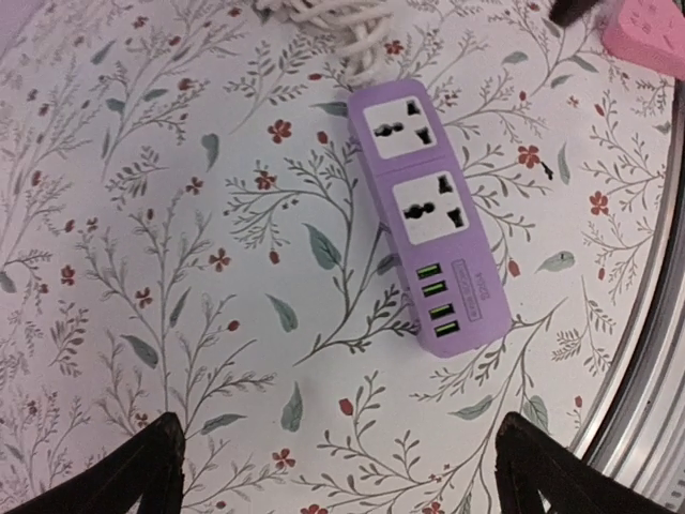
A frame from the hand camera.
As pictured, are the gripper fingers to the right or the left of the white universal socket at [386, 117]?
Left

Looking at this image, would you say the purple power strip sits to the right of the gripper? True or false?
True

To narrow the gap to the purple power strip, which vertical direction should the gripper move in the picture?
Up

